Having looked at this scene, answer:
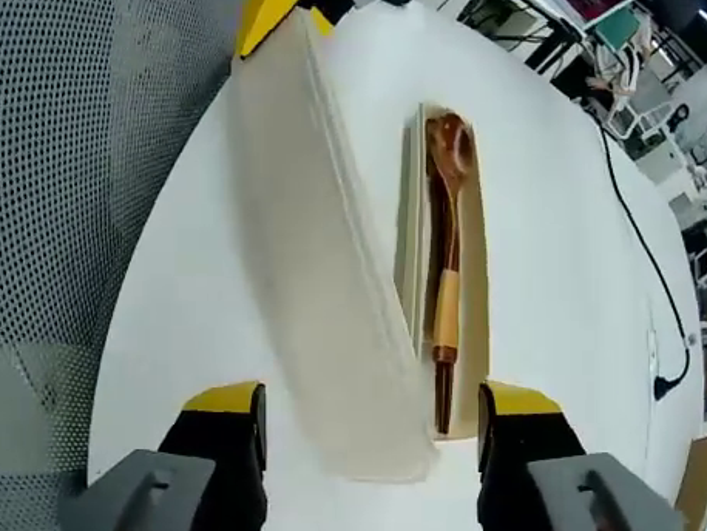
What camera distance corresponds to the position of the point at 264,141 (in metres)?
0.140

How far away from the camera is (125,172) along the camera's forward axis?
148 millimetres

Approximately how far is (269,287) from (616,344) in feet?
1.194

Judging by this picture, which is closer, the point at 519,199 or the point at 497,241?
the point at 497,241

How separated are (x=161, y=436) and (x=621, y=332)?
1.434 ft

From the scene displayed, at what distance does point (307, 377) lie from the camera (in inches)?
5.87

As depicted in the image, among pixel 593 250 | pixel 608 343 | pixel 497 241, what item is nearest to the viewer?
pixel 497 241

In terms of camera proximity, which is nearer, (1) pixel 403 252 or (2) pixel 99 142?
(2) pixel 99 142

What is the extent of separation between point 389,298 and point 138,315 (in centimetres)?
12.2

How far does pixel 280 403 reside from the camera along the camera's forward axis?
14.8 cm

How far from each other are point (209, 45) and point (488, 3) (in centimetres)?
255.9

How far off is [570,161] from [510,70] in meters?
0.176

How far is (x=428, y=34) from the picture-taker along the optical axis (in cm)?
33.8

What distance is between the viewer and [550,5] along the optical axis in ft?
1.179

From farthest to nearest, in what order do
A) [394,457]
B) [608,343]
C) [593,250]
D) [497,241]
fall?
[593,250], [608,343], [497,241], [394,457]

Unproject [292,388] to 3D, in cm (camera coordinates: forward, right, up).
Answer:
(15.3, -3.0, -6.1)

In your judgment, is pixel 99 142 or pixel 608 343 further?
pixel 608 343

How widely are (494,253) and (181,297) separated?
0.215 meters

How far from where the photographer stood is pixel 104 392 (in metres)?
0.116

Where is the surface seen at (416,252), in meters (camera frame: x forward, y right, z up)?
(0.196, 0.038, 0.008)

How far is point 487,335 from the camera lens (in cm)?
17.8

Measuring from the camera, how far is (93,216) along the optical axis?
0.425ft

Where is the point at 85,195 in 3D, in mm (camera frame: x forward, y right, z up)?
(121, -137, 32)
